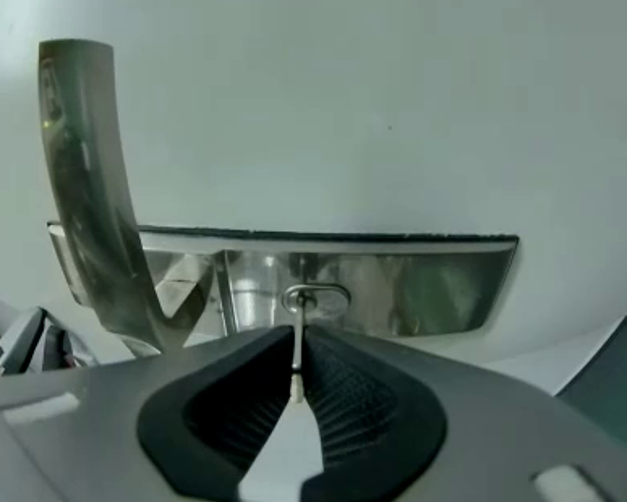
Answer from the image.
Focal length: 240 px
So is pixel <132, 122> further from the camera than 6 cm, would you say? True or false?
true
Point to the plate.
<426, 287>
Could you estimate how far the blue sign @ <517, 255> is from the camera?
not in this picture
